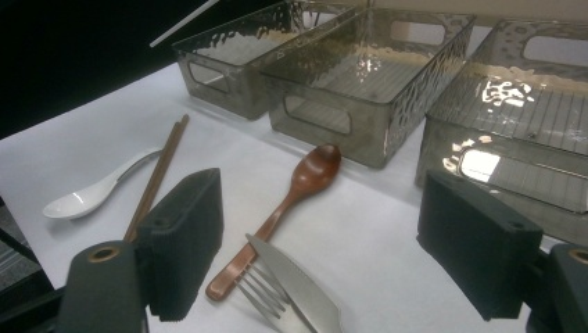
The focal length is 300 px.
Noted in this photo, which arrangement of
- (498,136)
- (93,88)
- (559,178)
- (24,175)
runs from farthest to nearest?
(93,88), (24,175), (559,178), (498,136)

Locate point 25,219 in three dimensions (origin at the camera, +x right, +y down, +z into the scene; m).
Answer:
(-0.276, 0.055, 0.309)

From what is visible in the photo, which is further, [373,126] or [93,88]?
[93,88]

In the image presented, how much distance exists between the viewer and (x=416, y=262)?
22.7 cm

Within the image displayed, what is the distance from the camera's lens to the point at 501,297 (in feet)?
0.224

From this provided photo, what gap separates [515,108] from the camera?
35.7 cm

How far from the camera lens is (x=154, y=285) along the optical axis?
6.4 centimetres

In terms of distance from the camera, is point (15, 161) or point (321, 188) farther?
point (15, 161)

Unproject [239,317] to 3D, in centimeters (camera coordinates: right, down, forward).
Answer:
(-3.8, 10.5, 21.1)

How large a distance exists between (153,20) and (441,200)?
68.8 centimetres

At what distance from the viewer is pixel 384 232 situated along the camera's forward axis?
0.819ft

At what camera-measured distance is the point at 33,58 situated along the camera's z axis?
19.20 inches

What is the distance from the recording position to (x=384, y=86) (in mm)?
423

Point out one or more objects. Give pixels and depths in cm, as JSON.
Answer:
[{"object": "knife", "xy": [296, 285], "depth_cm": 21.4}, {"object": "fork", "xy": [261, 292], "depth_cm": 22.1}]

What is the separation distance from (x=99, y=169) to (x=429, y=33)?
1.575ft

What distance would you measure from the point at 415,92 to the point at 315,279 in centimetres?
20.1

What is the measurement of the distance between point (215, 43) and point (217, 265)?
0.363 metres

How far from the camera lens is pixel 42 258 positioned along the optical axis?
0.269m
